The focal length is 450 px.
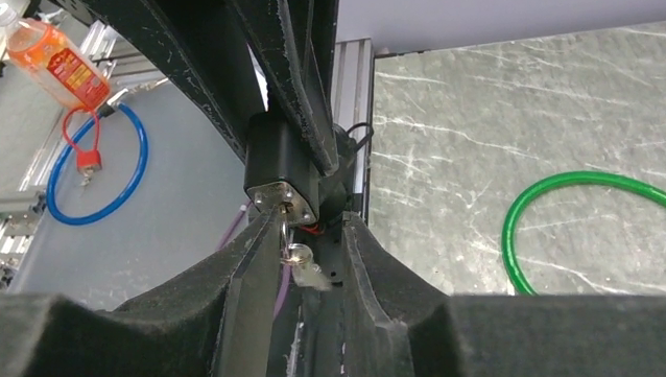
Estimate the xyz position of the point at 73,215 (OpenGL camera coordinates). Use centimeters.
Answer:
(-39.0, -4.0, -67.4)

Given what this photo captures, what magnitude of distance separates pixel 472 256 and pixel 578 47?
1.105 feet

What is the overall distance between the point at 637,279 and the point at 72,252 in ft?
2.283

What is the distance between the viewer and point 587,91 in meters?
0.565

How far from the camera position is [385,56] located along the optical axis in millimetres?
696

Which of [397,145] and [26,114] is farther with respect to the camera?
[26,114]

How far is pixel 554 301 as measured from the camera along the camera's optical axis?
0.112ft

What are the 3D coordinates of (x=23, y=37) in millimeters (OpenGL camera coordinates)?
(-481, 235, -679)

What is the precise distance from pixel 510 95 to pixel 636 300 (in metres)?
0.610

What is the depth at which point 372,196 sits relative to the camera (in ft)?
1.861

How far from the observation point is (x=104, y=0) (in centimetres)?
12.5

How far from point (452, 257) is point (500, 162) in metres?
0.135

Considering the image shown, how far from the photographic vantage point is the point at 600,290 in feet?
1.475

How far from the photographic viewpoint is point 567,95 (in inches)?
22.43

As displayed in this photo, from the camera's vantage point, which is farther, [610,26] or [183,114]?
[183,114]

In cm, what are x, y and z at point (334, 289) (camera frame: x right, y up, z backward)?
(0.2, -11.3, -51.7)

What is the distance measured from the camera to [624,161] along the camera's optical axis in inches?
19.99

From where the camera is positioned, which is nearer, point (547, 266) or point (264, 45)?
point (264, 45)

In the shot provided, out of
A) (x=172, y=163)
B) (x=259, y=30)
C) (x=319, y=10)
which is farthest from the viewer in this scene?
(x=172, y=163)

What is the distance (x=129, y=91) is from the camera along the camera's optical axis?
2.565 ft

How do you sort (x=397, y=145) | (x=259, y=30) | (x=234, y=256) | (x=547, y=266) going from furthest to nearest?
(x=397, y=145)
(x=547, y=266)
(x=259, y=30)
(x=234, y=256)

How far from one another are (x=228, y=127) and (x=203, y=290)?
88mm

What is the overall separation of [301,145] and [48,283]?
0.620 metres
